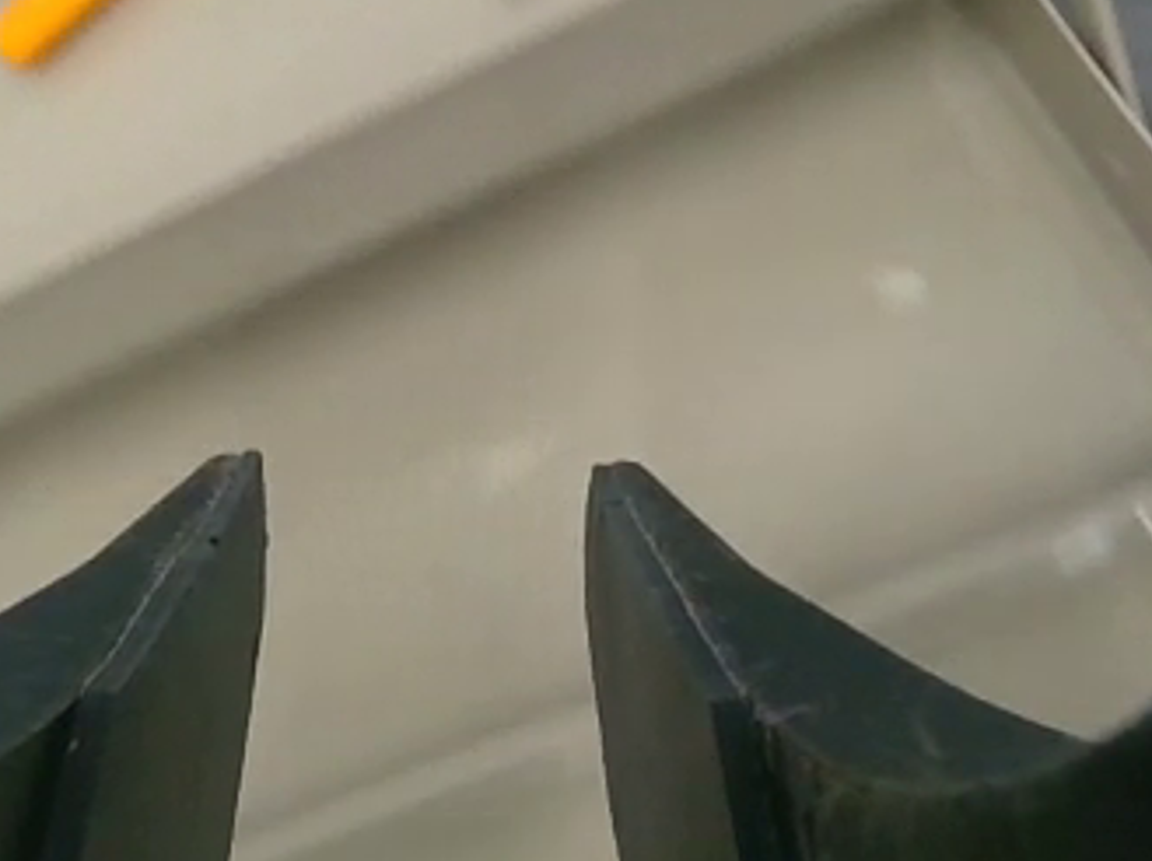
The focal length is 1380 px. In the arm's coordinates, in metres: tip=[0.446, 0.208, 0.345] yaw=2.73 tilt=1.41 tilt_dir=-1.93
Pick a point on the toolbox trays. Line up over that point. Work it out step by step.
Toolbox trays: at (390, 117)
Where the gripper would land: (661, 755)
Offset right in the picture ≈ -0.040 m
Offset up in the picture ≈ 0.129 m
Picture right, in the arm's axes = (cos(yaw), sin(yaw)) = (cos(2.73), sin(2.73)) = (-0.916, 0.400)
Picture up, in the arm's axes = (-sin(yaw), cos(yaw)) = (-0.400, -0.916)
Move = offset right × picture right + offset up × picture up = -0.040 × (-0.916, 0.400) + 0.129 × (-0.400, -0.916) = (-0.015, -0.134) m
Target = tip + move = (0.446, 0.208) + (-0.015, -0.134) = (0.431, 0.074) m
Distance to move = √((-0.015)² + (-0.134)²) = 0.135 m
Lined up already (within 0.02 m)? 0.135 ≥ 0.02, so no
